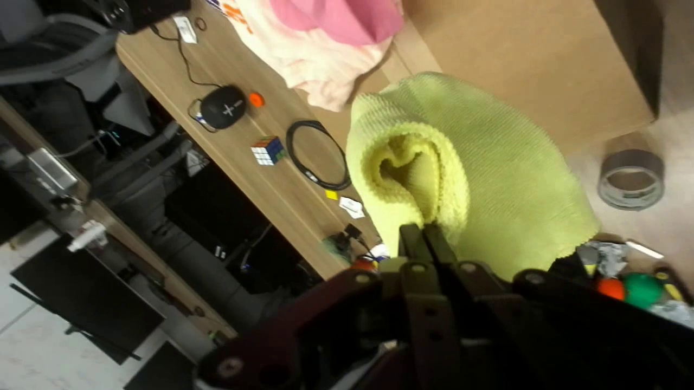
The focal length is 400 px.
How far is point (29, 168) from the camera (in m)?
2.49
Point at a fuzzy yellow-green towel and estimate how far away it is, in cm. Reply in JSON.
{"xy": [456, 166], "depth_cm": 15.5}
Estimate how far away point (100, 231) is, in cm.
256.5
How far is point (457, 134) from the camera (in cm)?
16.8
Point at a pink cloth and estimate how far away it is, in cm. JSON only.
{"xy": [360, 22], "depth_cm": 35.0}
